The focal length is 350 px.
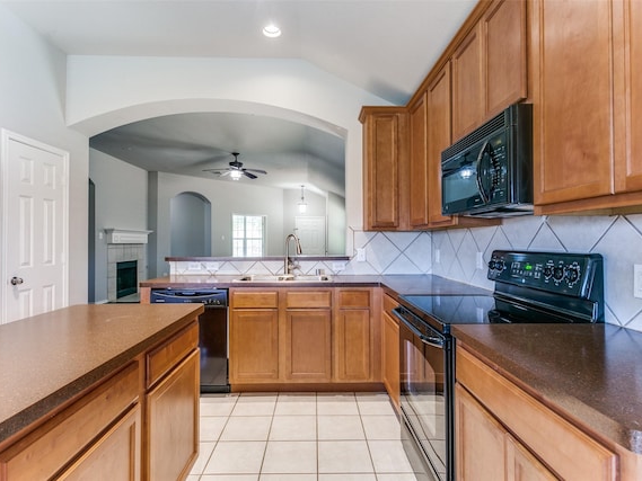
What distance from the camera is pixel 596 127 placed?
1013 millimetres

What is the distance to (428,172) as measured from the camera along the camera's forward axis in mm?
2432

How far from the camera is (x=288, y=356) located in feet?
8.83

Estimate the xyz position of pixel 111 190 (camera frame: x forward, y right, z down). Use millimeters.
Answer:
(6211, -3765, -891)

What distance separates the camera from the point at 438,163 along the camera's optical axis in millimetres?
2246

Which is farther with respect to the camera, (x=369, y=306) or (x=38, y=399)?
(x=369, y=306)

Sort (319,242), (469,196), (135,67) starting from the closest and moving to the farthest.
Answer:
(469,196) → (135,67) → (319,242)

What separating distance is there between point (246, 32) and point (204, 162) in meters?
4.51

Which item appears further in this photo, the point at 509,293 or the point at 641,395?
the point at 509,293

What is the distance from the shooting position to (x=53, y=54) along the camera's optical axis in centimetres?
297

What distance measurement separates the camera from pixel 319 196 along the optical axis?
33.8 feet

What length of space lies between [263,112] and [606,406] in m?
3.31

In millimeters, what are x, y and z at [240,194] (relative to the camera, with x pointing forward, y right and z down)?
(9255, -2139, -1235)

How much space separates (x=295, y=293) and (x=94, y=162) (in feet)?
16.5

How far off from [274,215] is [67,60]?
6894mm

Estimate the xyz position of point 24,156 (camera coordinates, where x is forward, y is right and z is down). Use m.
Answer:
(2.74, -2.35, -0.67)

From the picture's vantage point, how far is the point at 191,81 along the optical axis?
3.14 m

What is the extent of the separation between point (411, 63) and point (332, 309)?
189cm

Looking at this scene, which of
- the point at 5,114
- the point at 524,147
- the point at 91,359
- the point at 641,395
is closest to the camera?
the point at 641,395

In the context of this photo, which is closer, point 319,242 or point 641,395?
point 641,395

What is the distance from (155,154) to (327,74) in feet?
13.9

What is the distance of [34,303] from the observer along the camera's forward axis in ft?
9.39

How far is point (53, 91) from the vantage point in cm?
301
